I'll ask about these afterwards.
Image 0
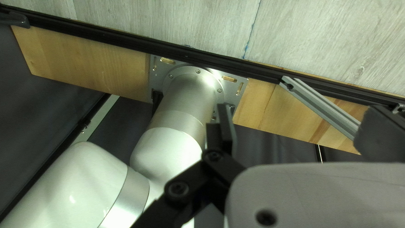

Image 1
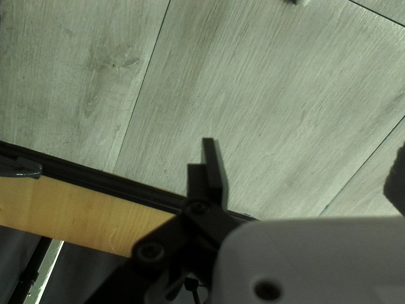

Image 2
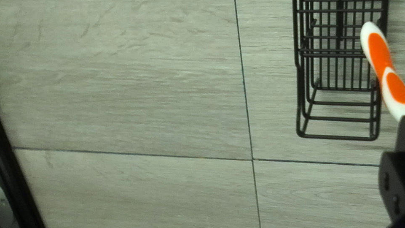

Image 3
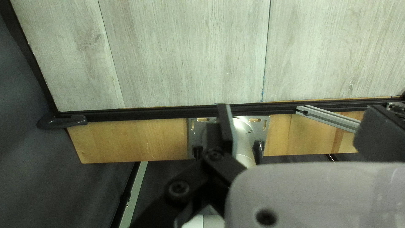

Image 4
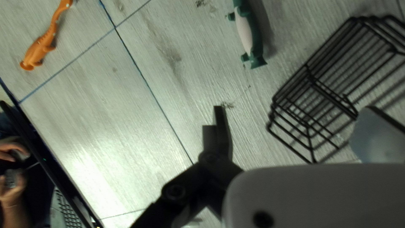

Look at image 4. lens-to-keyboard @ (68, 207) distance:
52 centimeters
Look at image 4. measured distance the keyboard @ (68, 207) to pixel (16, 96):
27 centimeters
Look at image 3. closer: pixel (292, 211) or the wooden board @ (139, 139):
pixel (292, 211)
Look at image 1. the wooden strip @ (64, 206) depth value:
43 centimeters
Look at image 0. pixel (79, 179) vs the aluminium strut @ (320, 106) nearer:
pixel (79, 179)
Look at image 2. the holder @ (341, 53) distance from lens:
34 centimeters
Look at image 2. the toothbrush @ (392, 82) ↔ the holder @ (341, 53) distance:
16 centimeters
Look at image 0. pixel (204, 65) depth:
42 centimeters
